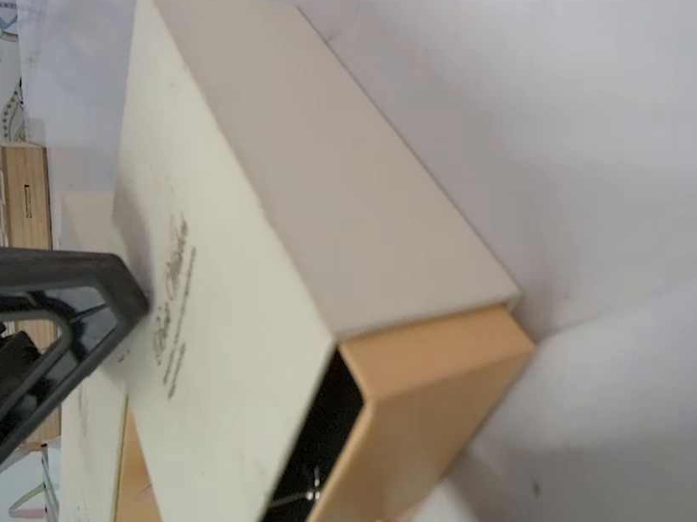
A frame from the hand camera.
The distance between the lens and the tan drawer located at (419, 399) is 7 cm.
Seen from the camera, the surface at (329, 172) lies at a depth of 9 cm.
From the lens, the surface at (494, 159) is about 9 cm away.
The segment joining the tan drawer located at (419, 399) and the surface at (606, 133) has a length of 4 cm.
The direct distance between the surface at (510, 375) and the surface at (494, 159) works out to 3 cm.
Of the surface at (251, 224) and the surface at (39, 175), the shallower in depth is the surface at (251, 224).
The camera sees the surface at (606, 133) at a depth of 7 cm.
